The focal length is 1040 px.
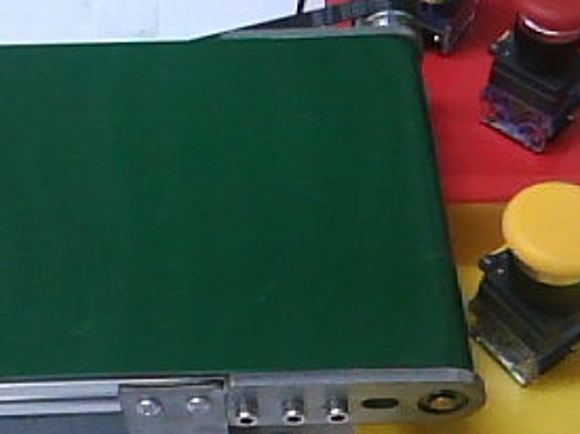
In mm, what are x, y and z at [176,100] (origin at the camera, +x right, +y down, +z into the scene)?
(-43, -44, 387)

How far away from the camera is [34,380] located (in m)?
0.315

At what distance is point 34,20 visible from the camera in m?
0.519

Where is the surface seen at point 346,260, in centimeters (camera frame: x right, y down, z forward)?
(1.9, 1.4, 34.5)

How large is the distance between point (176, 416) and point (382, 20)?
183 mm

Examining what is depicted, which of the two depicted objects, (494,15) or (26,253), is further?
(494,15)

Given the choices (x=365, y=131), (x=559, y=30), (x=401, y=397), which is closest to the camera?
(x=401, y=397)

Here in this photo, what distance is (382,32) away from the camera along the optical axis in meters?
0.410

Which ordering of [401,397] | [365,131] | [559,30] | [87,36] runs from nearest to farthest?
[401,397]
[365,131]
[559,30]
[87,36]

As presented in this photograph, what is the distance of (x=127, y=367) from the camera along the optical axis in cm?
31.8

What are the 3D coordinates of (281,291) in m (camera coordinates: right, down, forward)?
(-0.003, 0.024, 0.337)

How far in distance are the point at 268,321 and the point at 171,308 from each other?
0.032 meters

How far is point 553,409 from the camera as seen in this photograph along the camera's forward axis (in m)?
0.388

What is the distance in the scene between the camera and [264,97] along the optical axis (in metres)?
0.388

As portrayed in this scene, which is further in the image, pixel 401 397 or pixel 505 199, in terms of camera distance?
pixel 505 199

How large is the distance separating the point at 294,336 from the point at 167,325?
4.0cm

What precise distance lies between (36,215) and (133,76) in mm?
72

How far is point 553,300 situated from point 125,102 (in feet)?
0.556

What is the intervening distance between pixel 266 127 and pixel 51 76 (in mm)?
85

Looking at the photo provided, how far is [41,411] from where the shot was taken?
0.322 metres

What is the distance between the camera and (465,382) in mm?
319

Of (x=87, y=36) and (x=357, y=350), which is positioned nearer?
(x=357, y=350)

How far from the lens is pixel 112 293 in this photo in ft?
1.098
